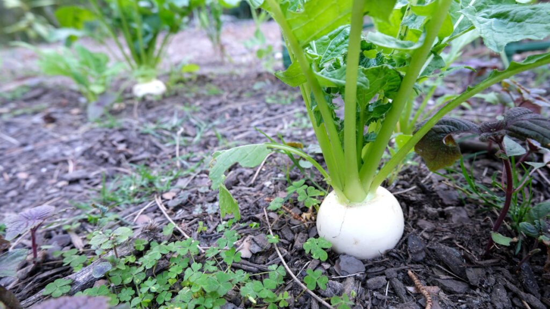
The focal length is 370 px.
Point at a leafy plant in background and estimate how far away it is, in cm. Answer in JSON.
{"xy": [82, 73], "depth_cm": 74.7}
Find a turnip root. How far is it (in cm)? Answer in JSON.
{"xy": [362, 224], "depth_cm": 28.4}
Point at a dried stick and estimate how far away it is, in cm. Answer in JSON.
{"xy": [169, 219], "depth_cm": 37.2}
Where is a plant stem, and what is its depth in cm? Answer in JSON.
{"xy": [506, 200], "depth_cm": 28.6}
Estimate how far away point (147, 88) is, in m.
0.740
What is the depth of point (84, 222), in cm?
39.6
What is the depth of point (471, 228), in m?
0.327
